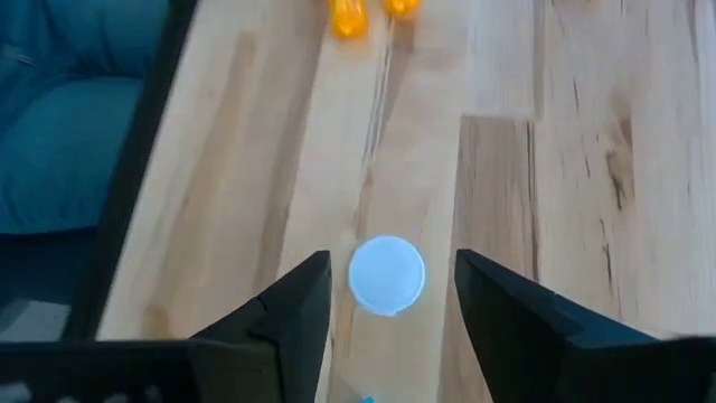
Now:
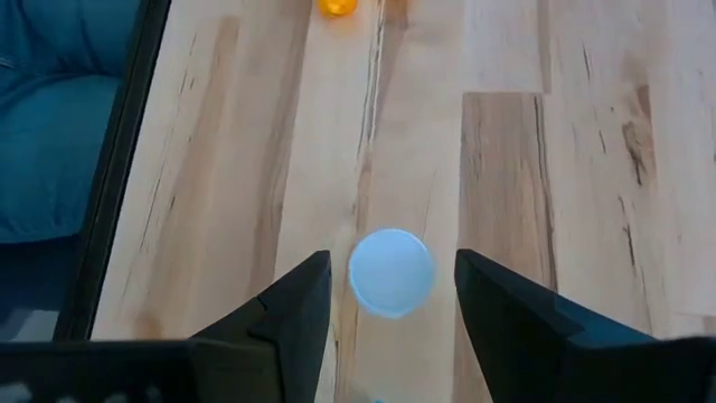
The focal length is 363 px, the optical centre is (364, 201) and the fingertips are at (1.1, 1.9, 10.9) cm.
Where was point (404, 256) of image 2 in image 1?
[399, 261]
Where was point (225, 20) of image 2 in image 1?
[244, 35]
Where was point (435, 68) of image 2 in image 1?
[437, 91]
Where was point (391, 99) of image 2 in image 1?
[394, 116]
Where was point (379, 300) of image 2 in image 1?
[375, 301]
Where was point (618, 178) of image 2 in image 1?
[600, 202]
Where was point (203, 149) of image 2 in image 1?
[216, 155]
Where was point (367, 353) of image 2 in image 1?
[361, 352]
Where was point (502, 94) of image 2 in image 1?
[498, 119]
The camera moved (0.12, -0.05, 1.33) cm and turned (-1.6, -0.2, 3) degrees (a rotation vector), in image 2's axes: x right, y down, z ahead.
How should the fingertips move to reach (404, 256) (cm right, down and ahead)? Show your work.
Same point in image 1: (399, 261)
Lens distortion: small
With the camera's turn undone = (399, 261) rotated by (1.6, 0.2, -3) degrees = (403, 249)
Parallax in y = 249 - 256 = -7 px, too small to triangulate
Depth by eye ~ 11.0 cm
Right of the camera = (x - centre x) * depth / focal length = (404 - 364) * 11.0 / 363 = 1.2 cm
Down from the camera = (y - centre y) * depth / focal length = (256 - 201) * 11.0 / 363 = 1.7 cm
Offset = (right, down, depth) - fingertips = (1.2, 1.7, 11.0) - (1.1, 1.9, 10.9) = (0.1, -0.2, 0.1) cm
Between the fingers? yes
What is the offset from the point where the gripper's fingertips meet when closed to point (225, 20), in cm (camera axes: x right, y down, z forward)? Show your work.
Same point in image 1: (244, 35)
Lens distortion: small
With the camera's turn undone = (244, 35) rotated by (1.6, 0.2, -3) degrees = (235, 29)
Parallax in x = 235 - 225 = 10 px
Pixels from centre = 235 - 364 = -129 px
Depth = (focal length * move right - pixels from centre * move ahead) / parallax = (363 * 0.12 - (-129) * 1.33) / 10 = (43.56 - (-171.57)) / 10 = 215.13 / 10 = 21.5 cm
Right of the camera ~ -8.4 cm
Down from the camera ~ -10.8 cm
Offset = (right, down, depth) - fingertips = (-8.4, -10.8, 21.5) - (1.1, 1.9, 10.9) = (-9.5, -12.7, 10.6) cm
Between the fingers? no
